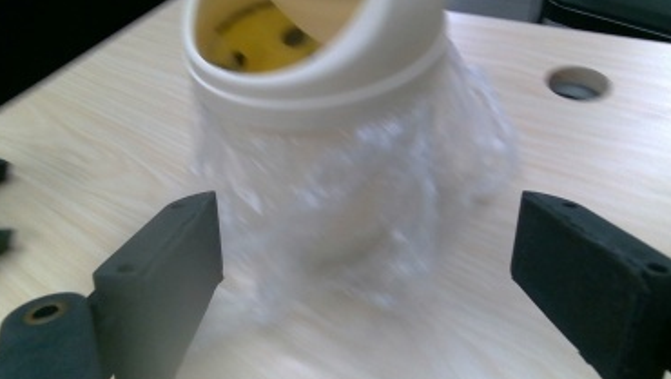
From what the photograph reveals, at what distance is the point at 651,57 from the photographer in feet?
1.166

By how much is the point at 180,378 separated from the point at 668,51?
47.5cm

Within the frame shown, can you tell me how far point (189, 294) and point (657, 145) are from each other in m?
0.345

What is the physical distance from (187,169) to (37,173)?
0.159 meters

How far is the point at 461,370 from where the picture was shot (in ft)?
0.699

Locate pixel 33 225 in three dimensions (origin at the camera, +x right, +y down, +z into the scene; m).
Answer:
(-0.257, 0.031, 0.330)

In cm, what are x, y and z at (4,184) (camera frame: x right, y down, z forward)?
(-31.6, -0.5, 36.9)

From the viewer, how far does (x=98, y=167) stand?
36.5 cm

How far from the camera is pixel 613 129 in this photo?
1.007 feet

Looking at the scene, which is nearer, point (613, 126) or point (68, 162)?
point (613, 126)

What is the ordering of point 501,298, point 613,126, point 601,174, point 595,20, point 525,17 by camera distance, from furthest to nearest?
1. point 525,17
2. point 595,20
3. point 613,126
4. point 601,174
5. point 501,298

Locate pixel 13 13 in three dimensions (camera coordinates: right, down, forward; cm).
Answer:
(-48.2, -26.3, 58.0)

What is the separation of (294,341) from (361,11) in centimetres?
18.4

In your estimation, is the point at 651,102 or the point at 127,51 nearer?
the point at 651,102

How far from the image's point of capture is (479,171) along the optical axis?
0.285 meters

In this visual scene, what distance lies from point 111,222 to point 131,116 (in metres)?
0.140

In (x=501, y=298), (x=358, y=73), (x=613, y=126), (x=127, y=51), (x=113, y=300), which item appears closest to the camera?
(x=113, y=300)

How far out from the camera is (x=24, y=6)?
23.05 inches

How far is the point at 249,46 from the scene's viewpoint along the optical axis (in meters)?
0.253

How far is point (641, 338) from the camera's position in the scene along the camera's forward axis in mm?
66

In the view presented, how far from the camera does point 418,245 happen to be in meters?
0.265

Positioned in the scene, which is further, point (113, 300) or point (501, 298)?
point (501, 298)

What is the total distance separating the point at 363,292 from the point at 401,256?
3.6cm
